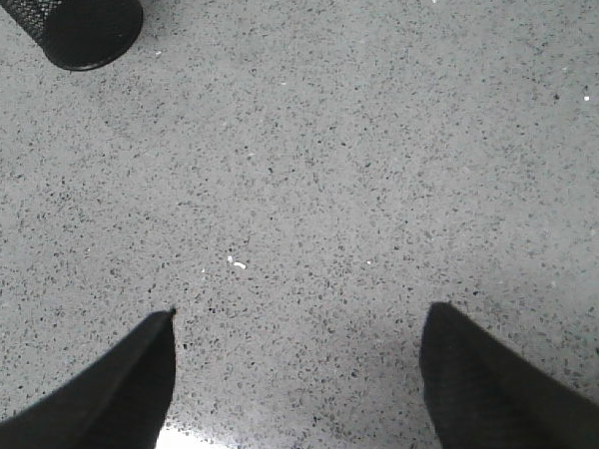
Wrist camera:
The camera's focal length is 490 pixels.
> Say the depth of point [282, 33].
14.1 inches
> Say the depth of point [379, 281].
11.1 inches
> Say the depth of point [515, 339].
10.3 inches
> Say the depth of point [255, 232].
12.0 inches
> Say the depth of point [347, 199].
12.0 inches
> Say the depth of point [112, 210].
12.8 inches
